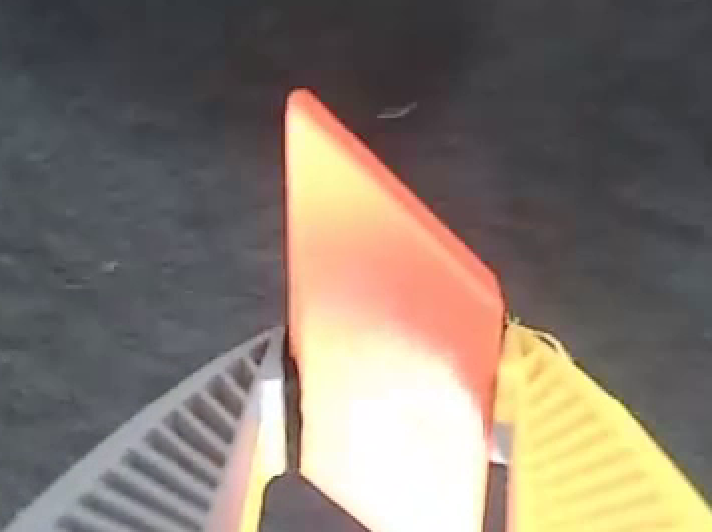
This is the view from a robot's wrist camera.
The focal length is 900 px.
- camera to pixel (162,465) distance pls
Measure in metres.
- It's roughly 0.099 m from the lens.
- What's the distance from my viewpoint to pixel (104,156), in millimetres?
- Pixel (104,156) sits about 145 mm away.
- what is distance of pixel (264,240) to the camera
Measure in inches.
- That's 6.1 in.
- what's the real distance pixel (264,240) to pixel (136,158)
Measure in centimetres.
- Somewhere around 2.5 cm.
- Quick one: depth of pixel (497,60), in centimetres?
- Looks like 14.3 cm.
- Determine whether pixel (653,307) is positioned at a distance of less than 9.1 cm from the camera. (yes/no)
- no
